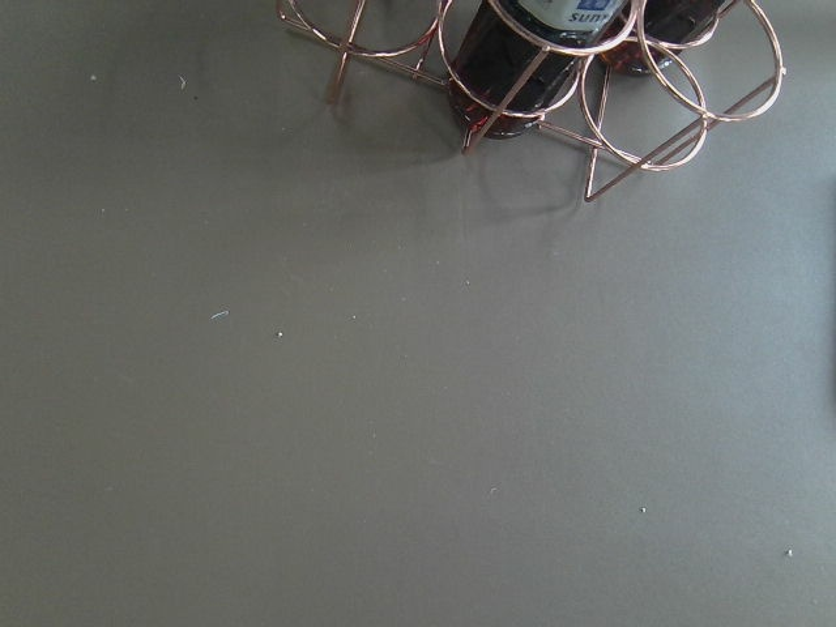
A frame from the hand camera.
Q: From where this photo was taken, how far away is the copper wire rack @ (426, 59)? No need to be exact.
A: 16 inches
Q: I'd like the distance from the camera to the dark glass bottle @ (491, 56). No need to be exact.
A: 13 inches
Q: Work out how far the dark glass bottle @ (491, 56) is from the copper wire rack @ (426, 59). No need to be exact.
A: 3 inches
